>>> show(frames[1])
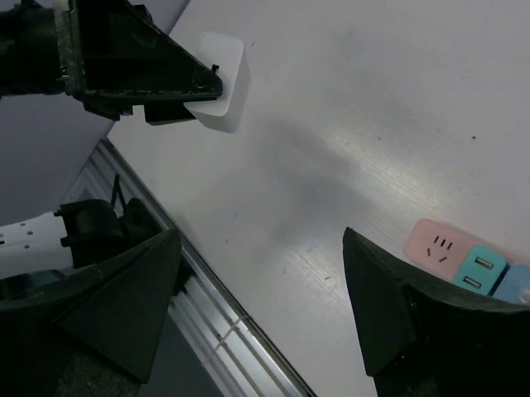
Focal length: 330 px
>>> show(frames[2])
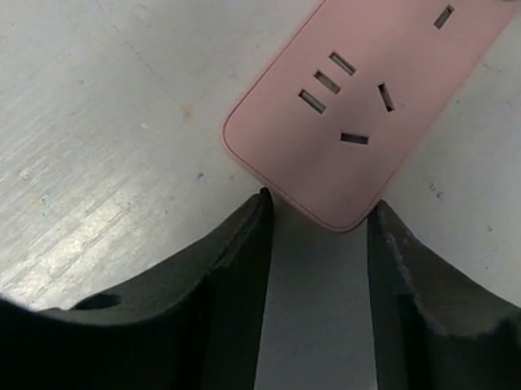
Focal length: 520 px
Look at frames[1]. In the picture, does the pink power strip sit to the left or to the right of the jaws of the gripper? Right
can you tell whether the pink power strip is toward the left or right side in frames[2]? Right
